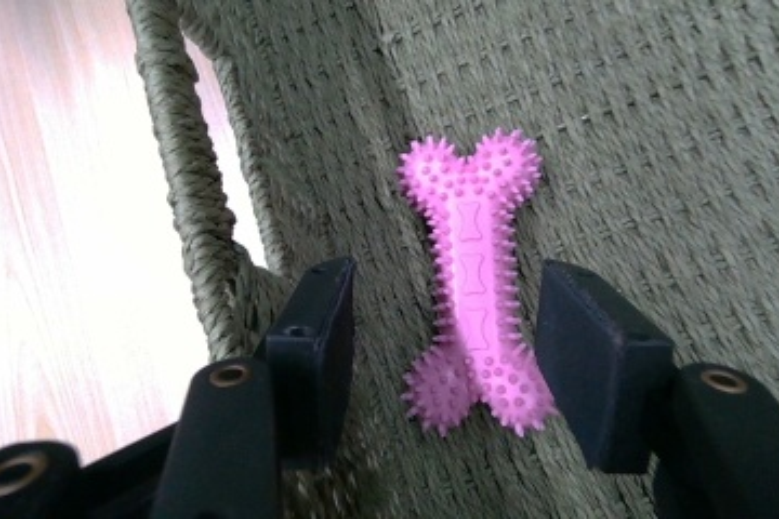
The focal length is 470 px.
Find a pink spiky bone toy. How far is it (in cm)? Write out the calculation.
Pixel: (477, 277)
Edge pixels: (465, 156), (480, 400)
Size in pixels = √((480 − 465)² + (400 − 156)²) = 244 px
True size ≈ 9.3 cm
Distance from the camera = focal length × true size ÷ size in pixels = 470 × 9.3 ÷ 244 = 17.9 cm
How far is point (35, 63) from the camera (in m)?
0.269
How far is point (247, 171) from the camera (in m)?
0.152
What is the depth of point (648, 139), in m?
0.200
